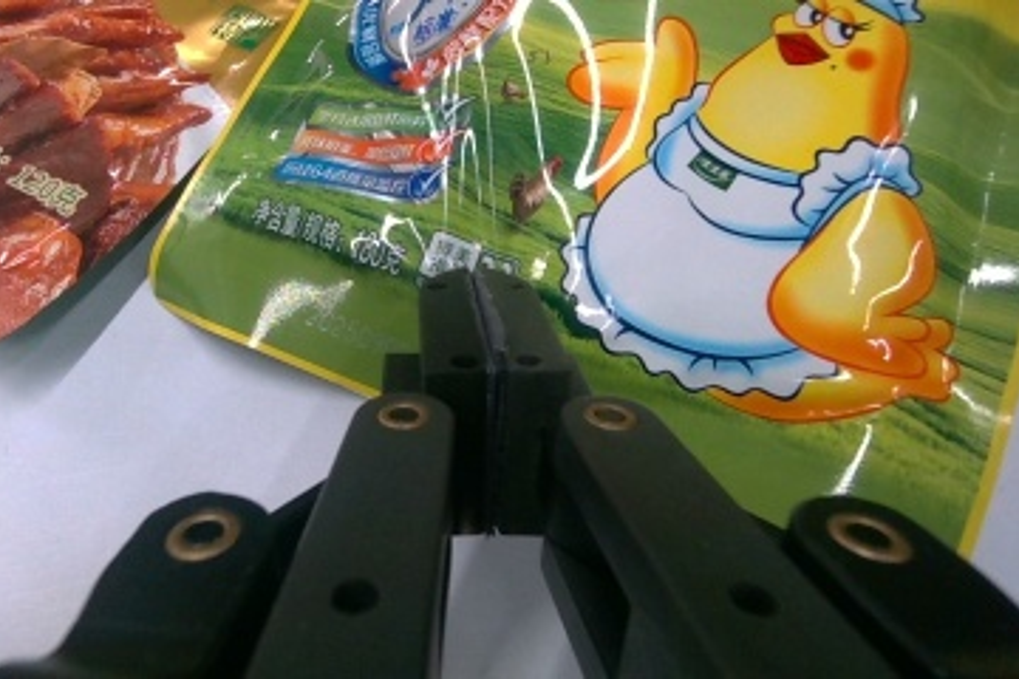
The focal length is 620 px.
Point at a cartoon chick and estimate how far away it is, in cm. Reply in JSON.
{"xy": [748, 256], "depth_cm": 9.9}
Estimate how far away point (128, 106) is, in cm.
14.7
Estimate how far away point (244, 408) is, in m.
0.117
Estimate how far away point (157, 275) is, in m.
0.126
